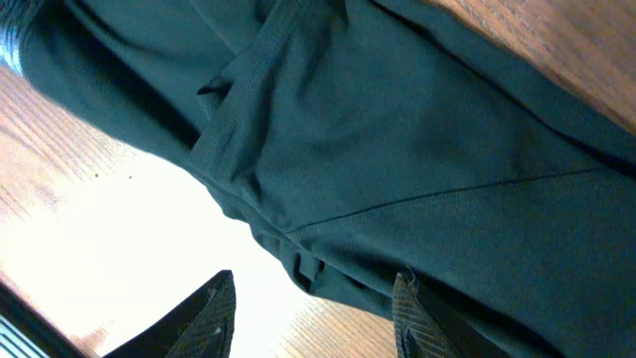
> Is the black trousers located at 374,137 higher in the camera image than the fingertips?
yes
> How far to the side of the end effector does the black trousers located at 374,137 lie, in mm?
right 35mm
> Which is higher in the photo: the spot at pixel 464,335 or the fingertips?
the fingertips
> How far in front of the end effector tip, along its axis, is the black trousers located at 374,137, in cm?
11.4cm
